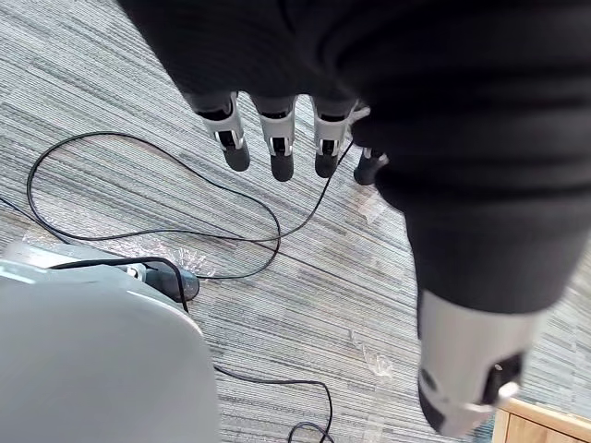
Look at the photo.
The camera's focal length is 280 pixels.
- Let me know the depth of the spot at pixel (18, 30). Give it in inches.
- I'd say 20 inches.
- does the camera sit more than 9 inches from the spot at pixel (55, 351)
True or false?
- False.
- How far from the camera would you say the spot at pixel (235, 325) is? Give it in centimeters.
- Depth: 60 centimeters.
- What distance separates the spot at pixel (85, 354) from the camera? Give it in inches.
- The camera is 5 inches from the spot at pixel (85, 354).
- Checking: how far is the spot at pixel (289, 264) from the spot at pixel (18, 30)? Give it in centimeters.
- The distance is about 69 centimeters.
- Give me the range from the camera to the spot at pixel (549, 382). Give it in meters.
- 1.04 meters from the camera.
